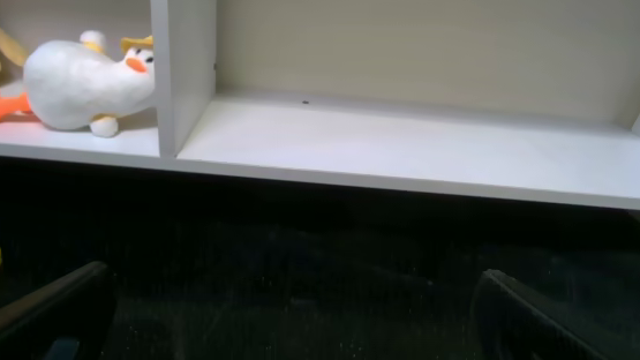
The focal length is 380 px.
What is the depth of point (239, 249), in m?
0.351
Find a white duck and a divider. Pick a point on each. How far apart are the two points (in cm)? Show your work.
White duck: at (83, 82), depth ≈ 30.0 cm
Divider: at (182, 49), depth ≈ 29.5 cm
Gap in the image plane ≈ 8.5 cm
Depth gap = 30.0 - 29.5 = 0.5 cm
Total distance = sqrt(gap in the image plane^2 + depth gap^2) = sqrt(8.5^2 + 0.5^2) = 8.5 cm
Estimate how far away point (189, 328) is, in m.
0.271
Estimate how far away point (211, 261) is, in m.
0.334
